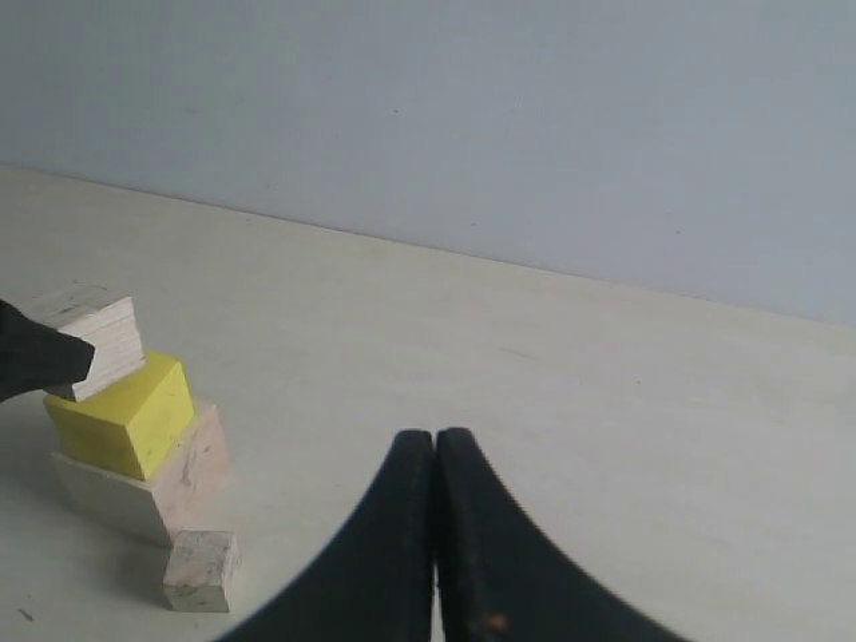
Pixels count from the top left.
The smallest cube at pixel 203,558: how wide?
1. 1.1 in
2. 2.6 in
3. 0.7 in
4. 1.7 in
4
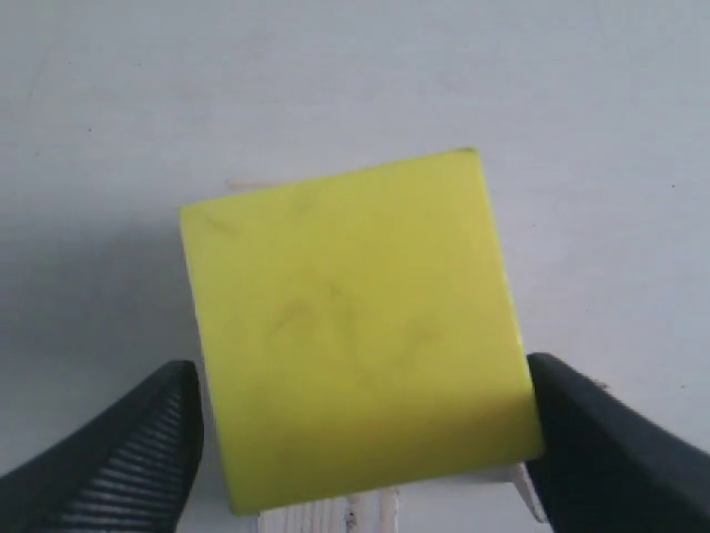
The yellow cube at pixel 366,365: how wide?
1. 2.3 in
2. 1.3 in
1
